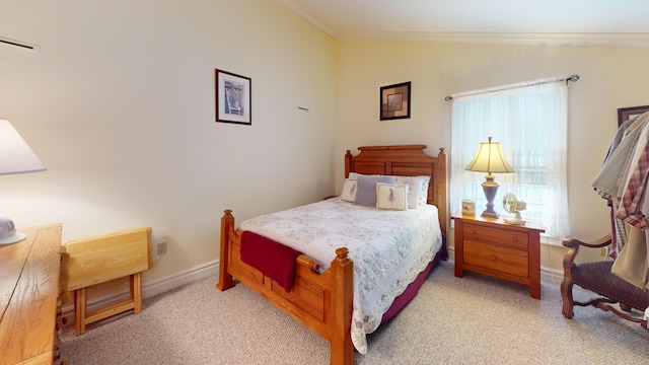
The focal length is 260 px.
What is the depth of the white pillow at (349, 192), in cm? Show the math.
Edge pixels: (352, 178), (347, 201)
Actual size ≈ 29.3 cm
Size in pixels = √((352 - 347)² + (201 - 178)²) = 24 px
Depth = focal length · actual size / size in pixels = 260 · 29.3 / 24 = 317.4 cm
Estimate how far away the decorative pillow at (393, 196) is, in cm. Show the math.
Edge pixels: (376, 196), (407, 196)
Actual size ≈ 33.3 cm
Size in pixels = 407 - 376 = 31 px
Depth = focal length · actual size / size in pixels = 260 · 33.3 / 31 = 279.3 cm
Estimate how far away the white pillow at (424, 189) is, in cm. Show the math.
Edge pixels: (425, 175), (423, 204)
Actual size ≈ 33.5 cm
Size in pixels = √((425 - 423)² + (204 - 175)²) = 29 px
Depth = focal length · actual size / size in pixels = 260 · 33.5 / 29 = 300.3 cm
